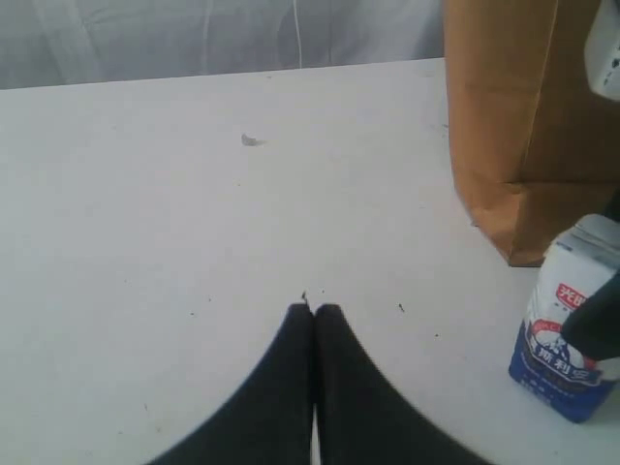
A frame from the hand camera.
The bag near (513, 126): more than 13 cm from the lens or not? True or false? True
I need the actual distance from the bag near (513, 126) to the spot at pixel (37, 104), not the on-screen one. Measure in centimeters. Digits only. 60.9
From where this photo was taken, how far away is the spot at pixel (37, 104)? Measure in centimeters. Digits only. 65.2
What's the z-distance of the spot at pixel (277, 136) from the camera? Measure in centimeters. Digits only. 55.1
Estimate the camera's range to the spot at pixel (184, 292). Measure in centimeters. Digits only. 34.0
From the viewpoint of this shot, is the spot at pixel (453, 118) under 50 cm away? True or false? True
